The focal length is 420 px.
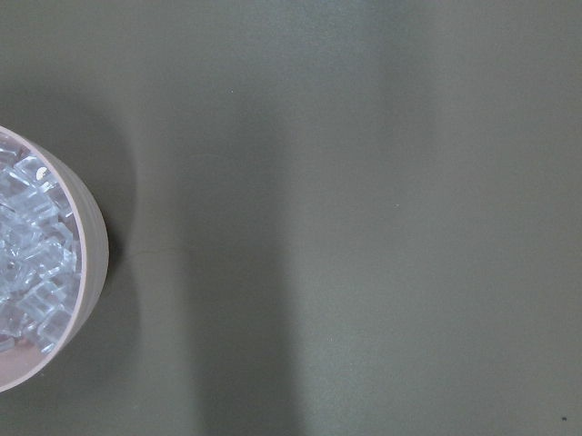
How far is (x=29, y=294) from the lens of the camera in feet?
1.076

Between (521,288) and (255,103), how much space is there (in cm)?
27.7

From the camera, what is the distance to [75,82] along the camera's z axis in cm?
38.2

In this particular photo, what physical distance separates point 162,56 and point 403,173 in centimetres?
23.6

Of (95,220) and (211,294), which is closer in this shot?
(95,220)

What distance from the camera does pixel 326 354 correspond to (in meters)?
0.372

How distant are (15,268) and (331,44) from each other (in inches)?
12.42

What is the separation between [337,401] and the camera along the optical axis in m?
0.372

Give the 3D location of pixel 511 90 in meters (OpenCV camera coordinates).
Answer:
(0.182, -0.105, 0.349)

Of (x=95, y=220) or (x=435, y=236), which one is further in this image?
(x=435, y=236)

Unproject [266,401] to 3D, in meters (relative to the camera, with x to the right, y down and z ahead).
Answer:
(-0.023, 0.166, 0.378)

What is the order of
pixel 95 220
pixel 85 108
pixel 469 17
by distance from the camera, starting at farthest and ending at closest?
pixel 85 108
pixel 469 17
pixel 95 220

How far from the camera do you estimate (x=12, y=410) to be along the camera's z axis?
40.1cm

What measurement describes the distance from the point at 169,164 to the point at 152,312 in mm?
135

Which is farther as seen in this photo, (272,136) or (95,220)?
(272,136)

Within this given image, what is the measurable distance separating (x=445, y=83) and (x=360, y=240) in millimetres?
150

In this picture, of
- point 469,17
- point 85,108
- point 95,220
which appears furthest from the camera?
point 85,108

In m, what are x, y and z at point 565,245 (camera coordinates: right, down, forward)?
(0.228, 0.024, 0.350)

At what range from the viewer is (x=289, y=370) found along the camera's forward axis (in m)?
0.375

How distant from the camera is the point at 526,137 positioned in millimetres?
349

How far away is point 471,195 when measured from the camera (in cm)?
35.5

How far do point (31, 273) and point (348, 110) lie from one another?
290mm

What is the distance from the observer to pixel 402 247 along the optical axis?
1.188ft
